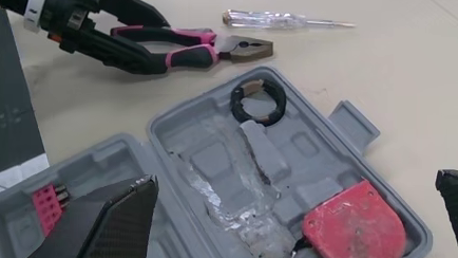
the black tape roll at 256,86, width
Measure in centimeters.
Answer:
Approx. 4.4 cm
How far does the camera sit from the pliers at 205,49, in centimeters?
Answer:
Approx. 36.8 cm
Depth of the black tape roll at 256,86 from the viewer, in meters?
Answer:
Approx. 0.340 m
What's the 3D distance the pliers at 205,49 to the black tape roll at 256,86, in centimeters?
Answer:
Approx. 6.5 cm
